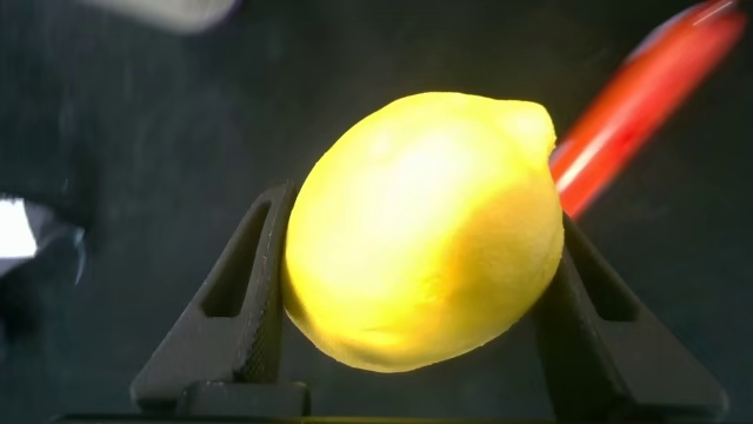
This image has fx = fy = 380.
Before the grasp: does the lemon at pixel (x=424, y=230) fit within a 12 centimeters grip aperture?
Yes.

